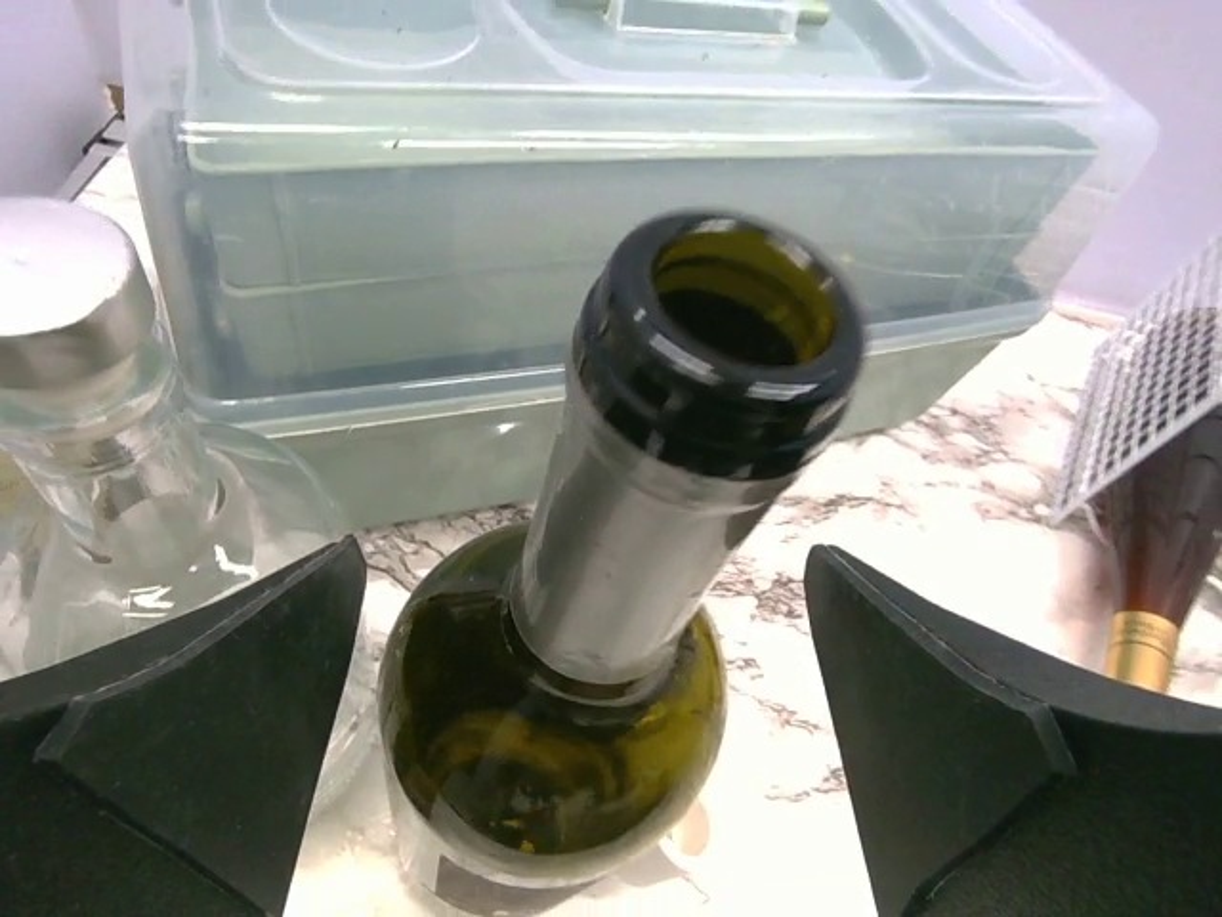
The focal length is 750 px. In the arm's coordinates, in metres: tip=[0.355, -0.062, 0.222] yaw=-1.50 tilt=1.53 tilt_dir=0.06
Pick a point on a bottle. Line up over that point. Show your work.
Bottle: at (554, 679)
Going straight down, the gripper lands at: (485, 808)
Offset right in the image ≈ -0.006 m, after correcting for the viewing angle (in raw pixels, the point is right of the landing spot)
Offset up in the image ≈ -0.027 m, after correcting for the viewing angle (in raw pixels, the point is above the landing spot)
Image right, in the arm's axes = (cos(yaw), sin(yaw)) = (cos(-1.50), sin(-1.50)) = (0.071, -0.997)
Image up, in the arm's axes = (-sin(yaw), cos(yaw)) = (0.997, 0.071)
Move = offset right × image right + offset up × image up = -0.006 × (0.071, -0.997) + (-0.027) × (0.997, 0.071) = (-0.027, 0.004) m
Goal = tip + move = (0.355, -0.062) + (-0.027, 0.004) = (0.328, -0.058) m
Length of the move = √((-0.027)² + 0.004²) = 0.027 m
Already lined up (within 0.02 m)? 0.027 ≥ 0.02, so no
